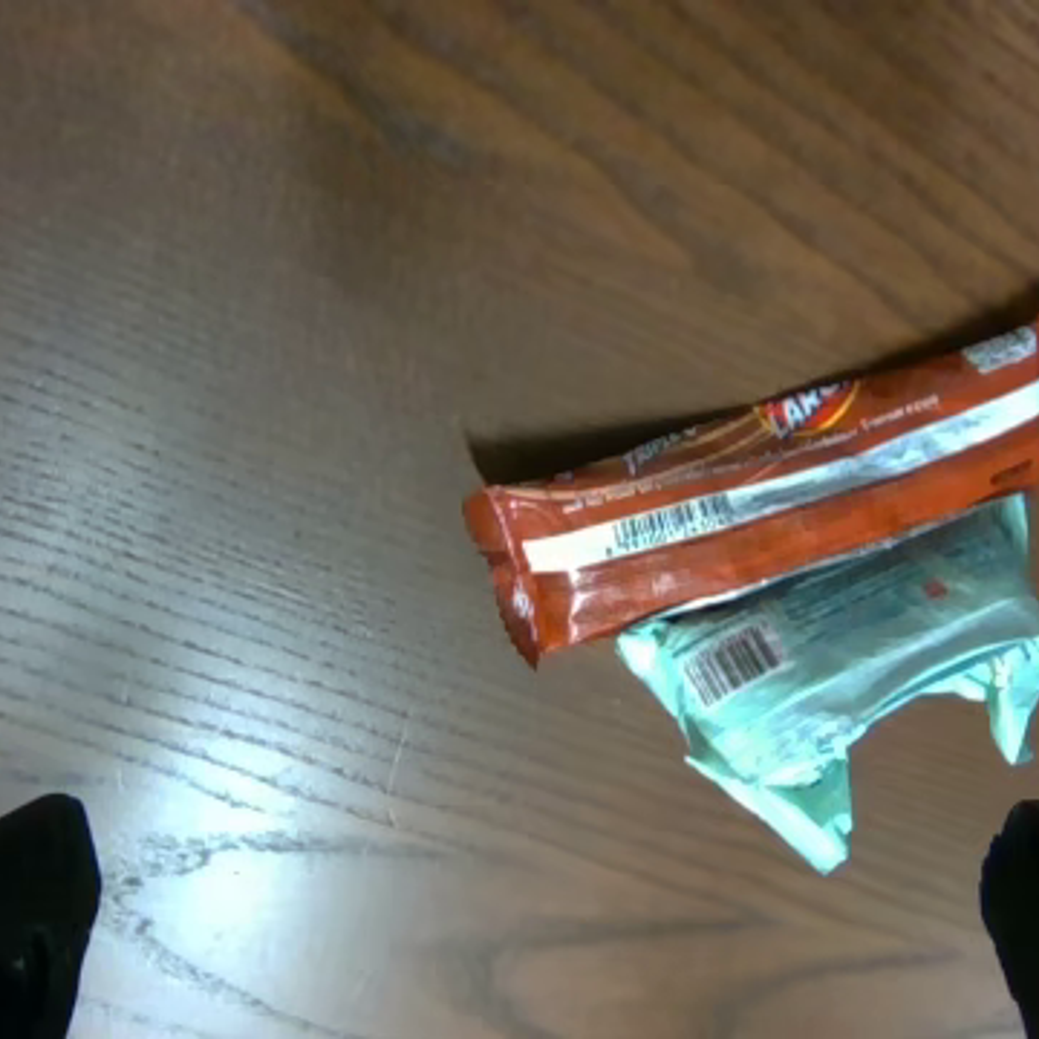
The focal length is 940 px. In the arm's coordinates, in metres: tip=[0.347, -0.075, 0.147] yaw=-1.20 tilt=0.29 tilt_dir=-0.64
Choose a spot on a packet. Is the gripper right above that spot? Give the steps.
Packet: pixel (780, 668)
Going straight down, the gripper lands at: (380, 475)
Offset right in the picture: about 0.098 m
Offset up in the picture: about -0.049 m
Picture right, in the arm's axes = (cos(yaw), sin(yaw)) = (cos(-1.20), sin(-1.20)) = (0.362, -0.932)
Picture up, in the arm's axes = (-sin(yaw), cos(yaw)) = (0.932, 0.362)
Move = offset right * picture right + offset up * picture up = 0.098 * (0.362, -0.932) + (-0.049) * (0.932, 0.362) = (-0.010, -0.109) m
Target = tip + move = (0.347, -0.075) + (-0.010, -0.109) = (0.337, -0.184) m
Distance to move = sqrt((-0.010)^2 + (-0.109)^2) = 0.109 m
Lined up (within 0.02 m)? 0.109 >= 0.02, so no
